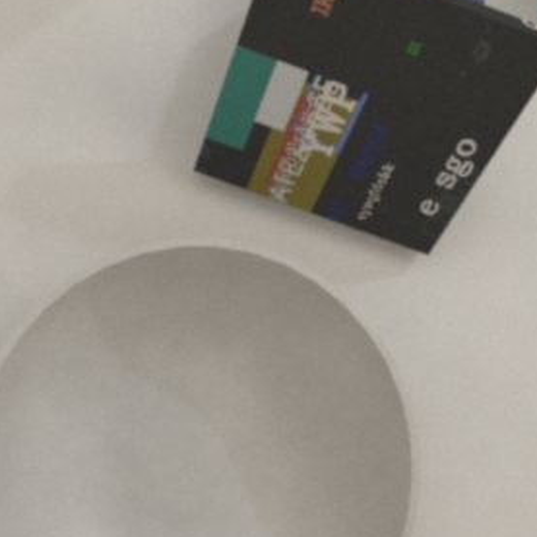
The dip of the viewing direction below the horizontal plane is 79 degrees.
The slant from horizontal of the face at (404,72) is 48 degrees.
